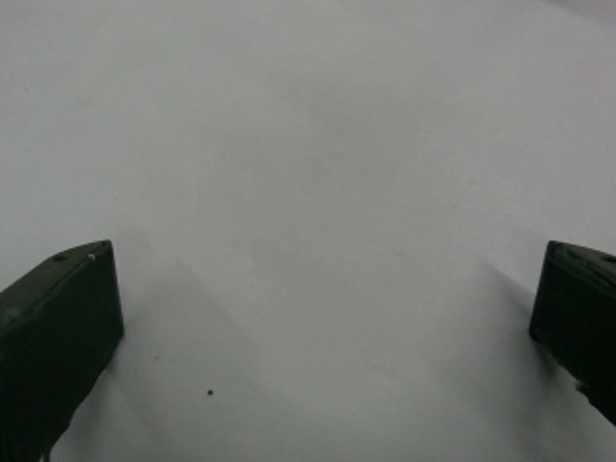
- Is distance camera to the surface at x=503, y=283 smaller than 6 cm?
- No.
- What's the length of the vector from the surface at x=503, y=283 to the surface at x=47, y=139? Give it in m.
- About 0.129 m, straight-line.
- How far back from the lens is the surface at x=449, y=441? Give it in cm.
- That's 8.7 cm.
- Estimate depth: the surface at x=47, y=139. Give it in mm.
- 116 mm from the camera.
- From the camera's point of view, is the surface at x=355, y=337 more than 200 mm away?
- No.
